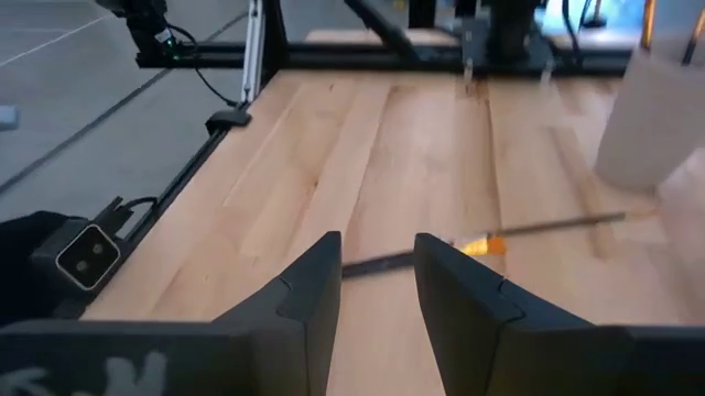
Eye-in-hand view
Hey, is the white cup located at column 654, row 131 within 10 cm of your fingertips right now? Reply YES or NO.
NO
